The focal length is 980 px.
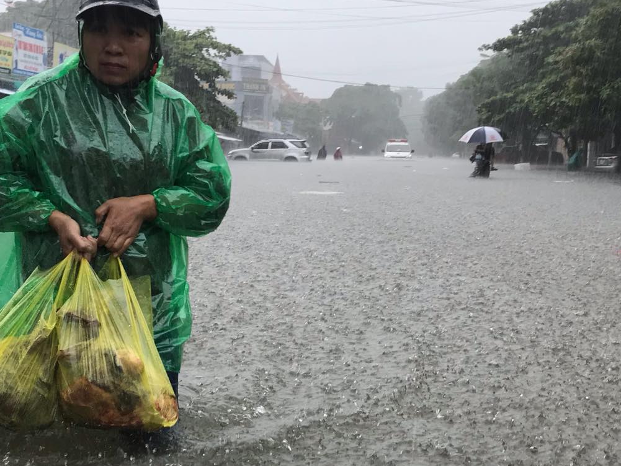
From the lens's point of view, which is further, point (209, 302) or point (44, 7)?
point (44, 7)

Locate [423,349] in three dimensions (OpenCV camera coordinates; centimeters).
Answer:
(49, 51, 424)

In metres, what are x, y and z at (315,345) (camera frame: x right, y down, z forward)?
(0.02, 0.50, 4.27)

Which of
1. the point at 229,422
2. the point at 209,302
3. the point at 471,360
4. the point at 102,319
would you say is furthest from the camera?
the point at 209,302

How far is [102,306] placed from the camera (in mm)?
2586

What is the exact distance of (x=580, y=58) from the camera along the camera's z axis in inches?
1111

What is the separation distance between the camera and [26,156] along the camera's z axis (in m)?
2.68

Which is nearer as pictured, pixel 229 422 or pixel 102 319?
pixel 102 319

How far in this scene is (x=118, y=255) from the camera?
2650mm

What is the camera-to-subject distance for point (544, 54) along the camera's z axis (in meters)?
41.4

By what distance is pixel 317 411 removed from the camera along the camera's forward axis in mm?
3241

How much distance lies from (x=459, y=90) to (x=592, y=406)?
73.6 m

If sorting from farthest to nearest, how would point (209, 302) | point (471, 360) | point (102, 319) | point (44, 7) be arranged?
point (44, 7), point (209, 302), point (471, 360), point (102, 319)

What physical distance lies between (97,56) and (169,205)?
1.43ft

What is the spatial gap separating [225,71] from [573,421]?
144 feet

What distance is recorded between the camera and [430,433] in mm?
3019

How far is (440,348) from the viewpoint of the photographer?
4.26 metres

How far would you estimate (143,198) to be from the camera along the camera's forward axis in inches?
103

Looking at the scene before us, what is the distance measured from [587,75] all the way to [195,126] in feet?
86.7

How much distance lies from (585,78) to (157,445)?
88.0 feet

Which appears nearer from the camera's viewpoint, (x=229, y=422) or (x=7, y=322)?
(x=7, y=322)

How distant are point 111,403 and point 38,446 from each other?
38cm

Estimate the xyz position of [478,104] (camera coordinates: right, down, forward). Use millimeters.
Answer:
(8186, -6227, 48045)
